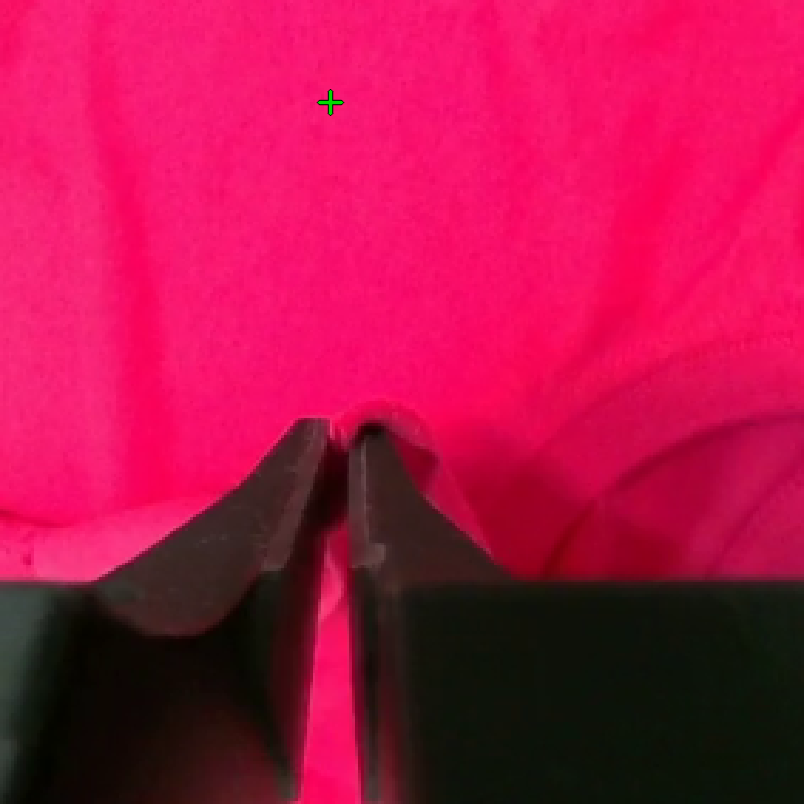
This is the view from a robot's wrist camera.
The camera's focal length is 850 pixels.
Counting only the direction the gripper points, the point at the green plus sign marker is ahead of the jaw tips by 5 inches.
